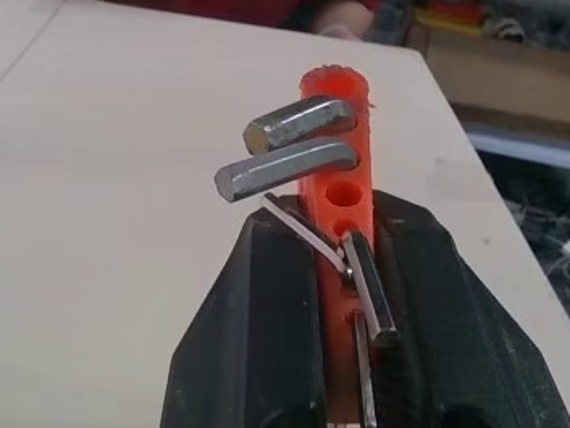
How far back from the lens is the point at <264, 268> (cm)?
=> 7.2 cm
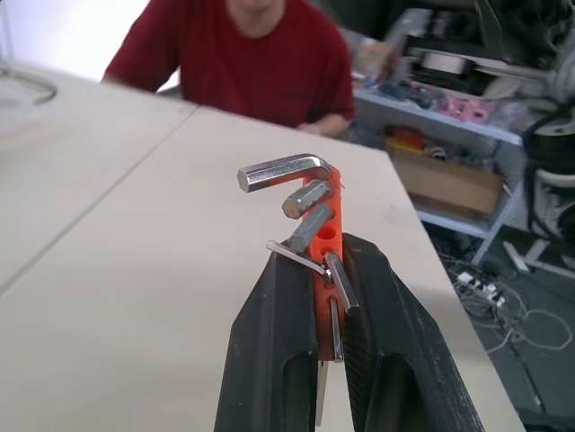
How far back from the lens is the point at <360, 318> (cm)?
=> 6.5 cm
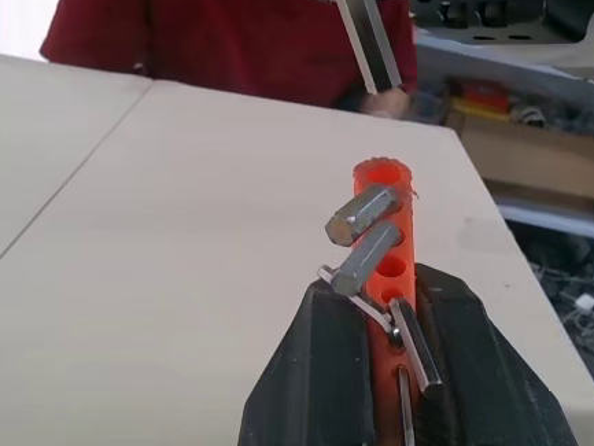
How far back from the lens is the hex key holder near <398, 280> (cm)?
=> 8.1 cm
